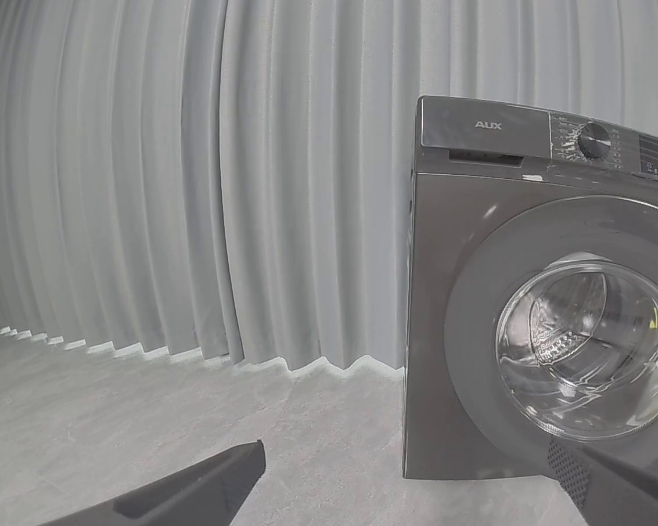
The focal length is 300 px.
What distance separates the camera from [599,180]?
0.371 meters

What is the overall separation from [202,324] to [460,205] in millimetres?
1104

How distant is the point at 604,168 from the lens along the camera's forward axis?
0.360 metres

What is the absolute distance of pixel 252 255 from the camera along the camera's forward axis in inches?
44.44

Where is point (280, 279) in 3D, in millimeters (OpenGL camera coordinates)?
(-175, -58, -1094)

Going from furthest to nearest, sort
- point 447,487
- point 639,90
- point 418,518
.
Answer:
point 639,90, point 447,487, point 418,518

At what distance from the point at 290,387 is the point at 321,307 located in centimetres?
32.0

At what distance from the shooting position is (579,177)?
1.252 feet

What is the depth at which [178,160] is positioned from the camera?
41.54 inches

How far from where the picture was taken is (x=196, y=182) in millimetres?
1083

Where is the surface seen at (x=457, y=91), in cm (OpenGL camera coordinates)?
(37.6, 55.3, -82.9)

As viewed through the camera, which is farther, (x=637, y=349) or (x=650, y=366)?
(x=637, y=349)

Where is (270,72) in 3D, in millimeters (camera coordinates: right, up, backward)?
(-213, 624, -932)

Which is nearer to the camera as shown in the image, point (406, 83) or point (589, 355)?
point (589, 355)

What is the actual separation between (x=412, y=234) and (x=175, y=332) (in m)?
1.187

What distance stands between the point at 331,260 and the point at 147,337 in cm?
96.9

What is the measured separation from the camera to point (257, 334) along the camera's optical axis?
3.910 feet

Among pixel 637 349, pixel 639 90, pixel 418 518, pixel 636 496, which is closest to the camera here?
pixel 636 496

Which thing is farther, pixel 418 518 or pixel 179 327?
pixel 179 327

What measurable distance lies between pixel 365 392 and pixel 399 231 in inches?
22.87

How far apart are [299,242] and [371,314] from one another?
0.369 meters

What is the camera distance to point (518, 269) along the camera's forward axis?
42.3cm

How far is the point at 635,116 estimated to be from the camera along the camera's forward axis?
726mm
